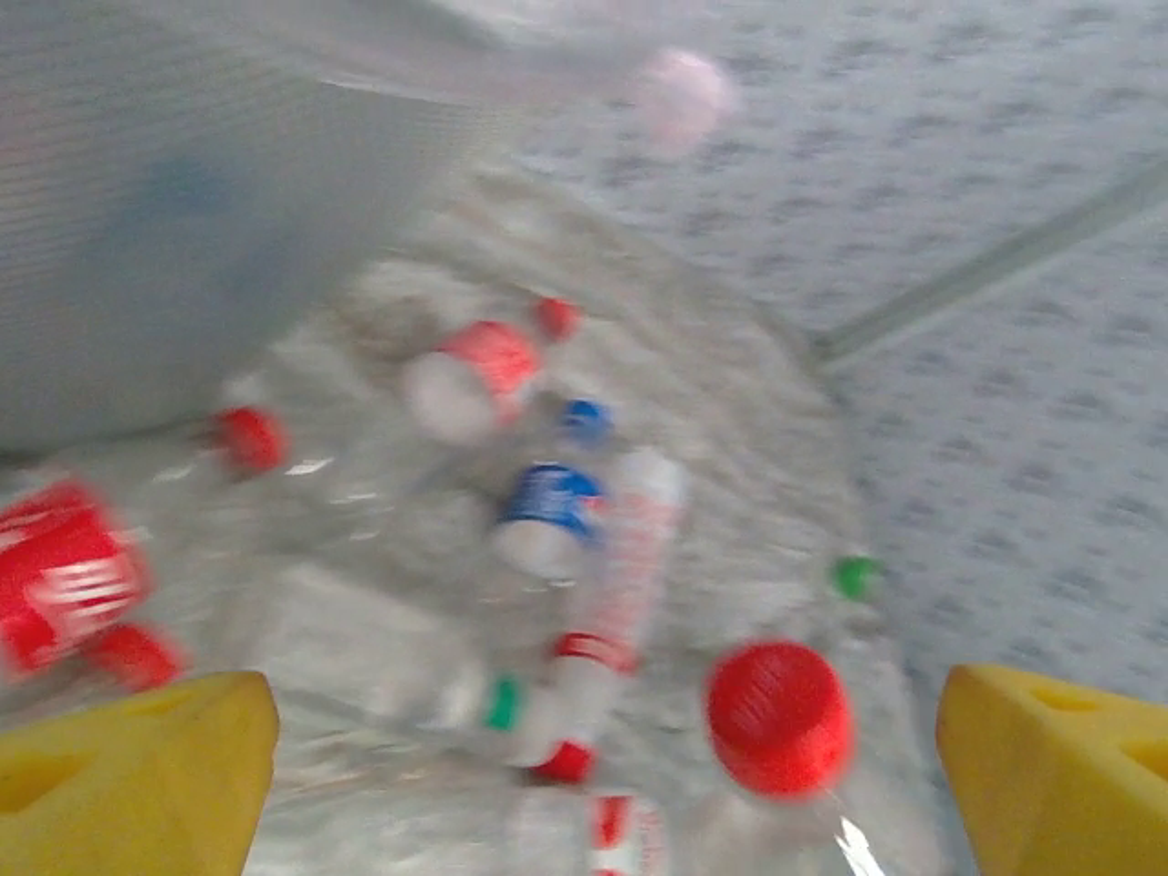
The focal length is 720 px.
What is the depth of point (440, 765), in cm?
35.6
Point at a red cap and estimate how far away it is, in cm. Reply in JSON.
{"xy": [249, 433], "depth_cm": 30.6}
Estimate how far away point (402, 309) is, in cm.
45.0
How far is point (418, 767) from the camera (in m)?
0.349
